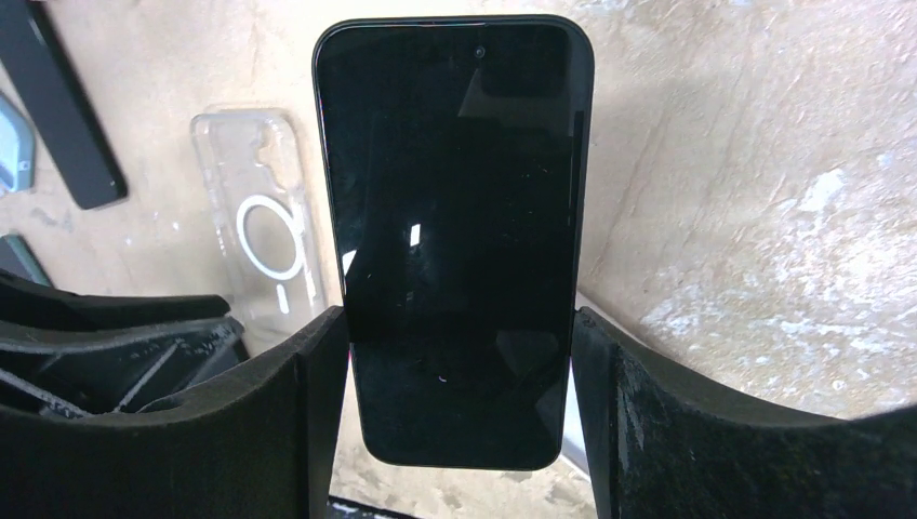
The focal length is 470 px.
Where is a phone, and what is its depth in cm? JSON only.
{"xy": [453, 96], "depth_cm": 11.7}
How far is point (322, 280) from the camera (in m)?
0.285
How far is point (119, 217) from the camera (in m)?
0.363
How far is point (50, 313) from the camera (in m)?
0.256
